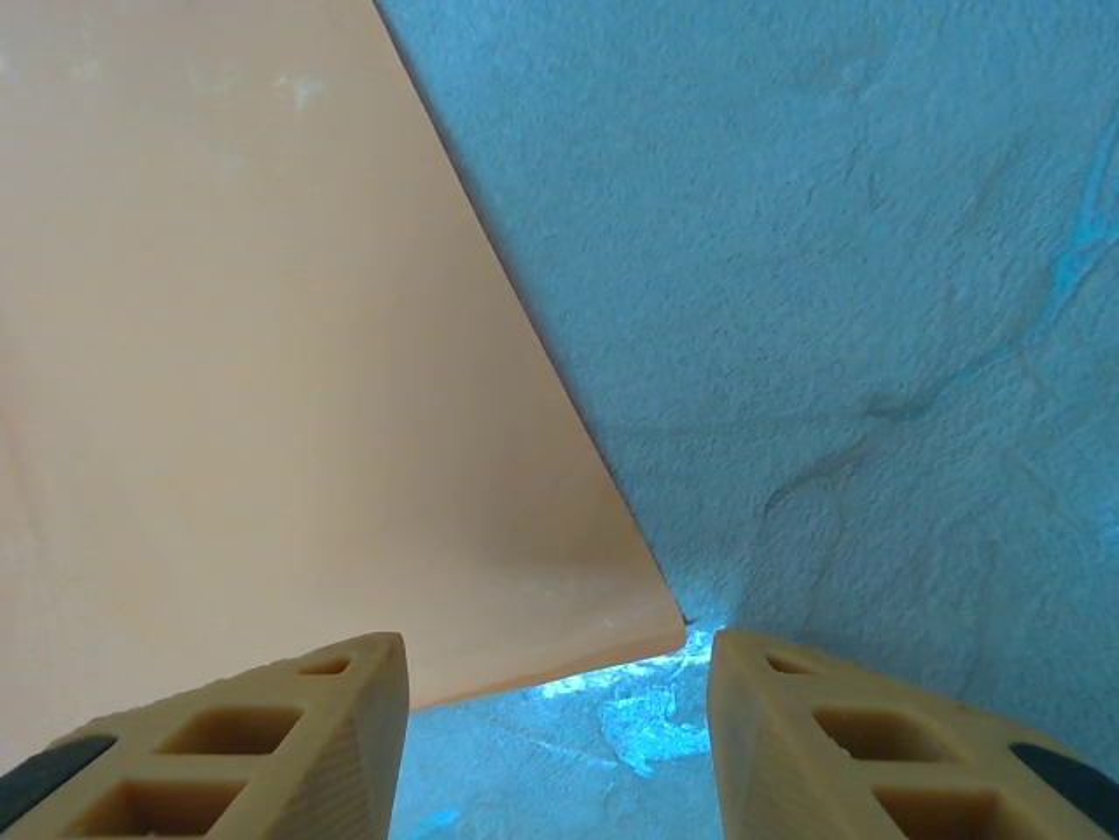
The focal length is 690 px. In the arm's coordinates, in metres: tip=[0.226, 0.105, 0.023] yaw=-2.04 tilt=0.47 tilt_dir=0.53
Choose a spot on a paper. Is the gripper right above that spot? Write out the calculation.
Paper: at (292, 433)
Going straight down, the gripper lands at: (594, 620)
Offset right in the image ≈ -0.056 m
Offset up in the image ≈ 0.024 m
Image right, in the arm's axes = (cos(yaw), sin(yaw)) = (cos(-2.04), sin(-2.04)) = (-0.452, -0.892)
Image up, in the arm's axes = (-sin(yaw), cos(yaw)) = (0.892, -0.452)
Move = offset right · image right + offset up · image up = -0.056 · (-0.452, -0.892) + 0.024 · (0.892, -0.452) = (0.047, 0.039) m
New position = tip + move = (0.226, 0.105) + (0.047, 0.039) = (0.273, 0.144) m
Length of the move = √(0.047² + 0.039²) = 0.061 m
Lined up (within 0.02 m)? 0.061 ≥ 0.02, so no
